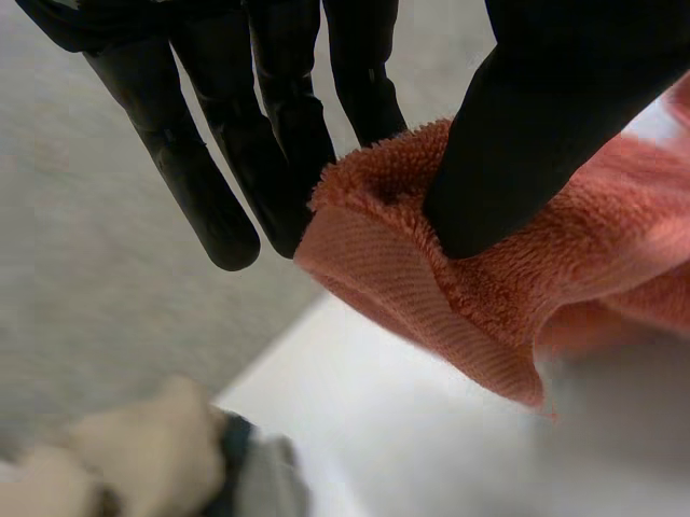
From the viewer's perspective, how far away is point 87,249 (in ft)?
1.90

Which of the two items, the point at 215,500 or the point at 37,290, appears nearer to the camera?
the point at 215,500

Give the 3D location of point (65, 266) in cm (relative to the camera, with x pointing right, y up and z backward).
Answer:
(-38.3, -0.6, -57.3)

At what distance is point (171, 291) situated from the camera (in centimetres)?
63.5

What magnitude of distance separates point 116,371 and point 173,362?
0.255 feet

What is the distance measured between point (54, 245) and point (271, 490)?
46.6 centimetres

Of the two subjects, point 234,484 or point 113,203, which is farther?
point 113,203

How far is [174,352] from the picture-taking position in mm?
654

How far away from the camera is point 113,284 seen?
0.60 meters

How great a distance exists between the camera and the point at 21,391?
0.57 metres

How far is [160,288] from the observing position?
0.63 metres

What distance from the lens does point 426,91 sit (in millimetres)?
744

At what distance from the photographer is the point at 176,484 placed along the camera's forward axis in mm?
241

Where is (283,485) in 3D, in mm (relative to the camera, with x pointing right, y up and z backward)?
(-45, -161, -303)

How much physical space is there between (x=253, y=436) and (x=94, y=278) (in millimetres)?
380

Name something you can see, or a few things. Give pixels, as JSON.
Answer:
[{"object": "orange towel", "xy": [454, 302]}]

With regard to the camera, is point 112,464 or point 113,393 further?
point 113,393

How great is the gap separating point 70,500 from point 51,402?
0.45 m
